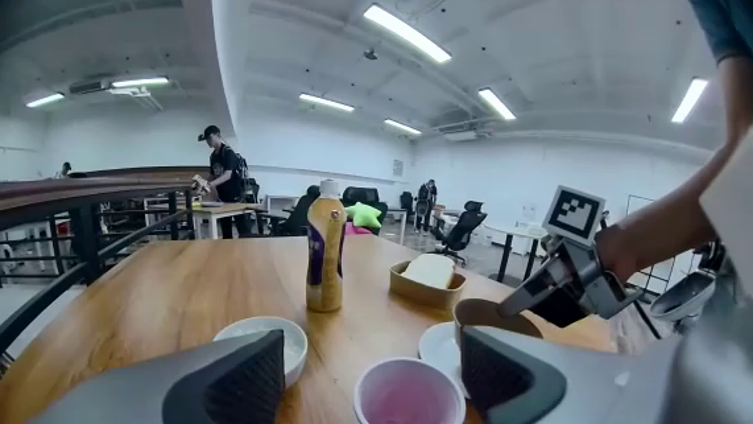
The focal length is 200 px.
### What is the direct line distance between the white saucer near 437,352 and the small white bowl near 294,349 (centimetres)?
~18.2 centimetres

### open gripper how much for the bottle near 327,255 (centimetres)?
~5.0 centimetres

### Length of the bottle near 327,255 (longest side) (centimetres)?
~21.5 centimetres

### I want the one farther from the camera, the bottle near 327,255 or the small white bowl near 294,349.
the bottle

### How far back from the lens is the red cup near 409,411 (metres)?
~0.134 metres

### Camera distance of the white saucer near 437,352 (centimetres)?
~24.1 centimetres

